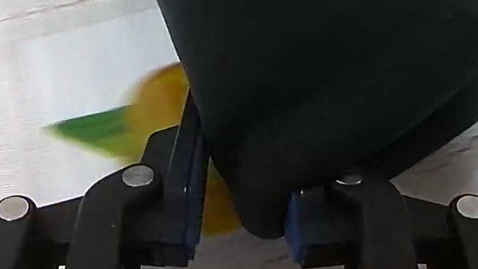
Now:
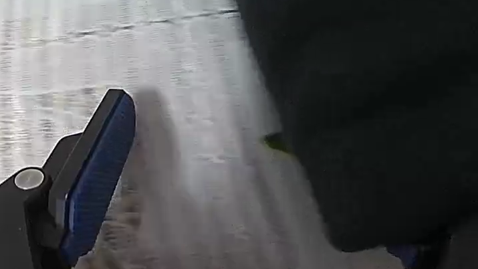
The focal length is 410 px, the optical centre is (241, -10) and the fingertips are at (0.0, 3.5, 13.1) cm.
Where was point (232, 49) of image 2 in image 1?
[31, 46]
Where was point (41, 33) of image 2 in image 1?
out of view
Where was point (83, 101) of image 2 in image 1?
out of view
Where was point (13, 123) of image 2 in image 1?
out of view
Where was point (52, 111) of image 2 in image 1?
out of view
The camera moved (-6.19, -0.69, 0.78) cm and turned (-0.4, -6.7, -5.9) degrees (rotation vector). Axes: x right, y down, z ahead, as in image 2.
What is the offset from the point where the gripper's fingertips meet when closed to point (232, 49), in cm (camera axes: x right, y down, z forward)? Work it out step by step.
Match in image 1: (31, 46)
Lens distortion: too large to triangulate
Estimated depth ≈ 14.2 cm
Right of the camera = (x - centre x) · depth / focal length = (232 - 241) · 14.2 / 410 = -0.3 cm
Down from the camera = (y - centre y) · depth / focal length = (49 - (-10)) · 14.2 / 410 = 2.0 cm
Offset = (right, down, depth) - fingertips = (-0.3, 2.0, 14.2) - (0.0, 3.5, 13.1) = (-0.3, -1.5, 1.1) cm
If I closed now, would that point be between the fingertips? maybe
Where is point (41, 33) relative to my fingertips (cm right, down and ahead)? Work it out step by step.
Match in image 1: out of view, so can't triangulate
Estimated depth ≈ 13.8 cm
Right of the camera ≈ -7.4 cm
Down from the camera ≈ 1.6 cm
Offset = (right, down, depth) - fingertips = (-7.4, 1.6, 13.8) - (0.0, 3.5, 13.1) = (-7.4, -1.9, 0.7) cm
If I closed now, would that point be between the fingertips? no
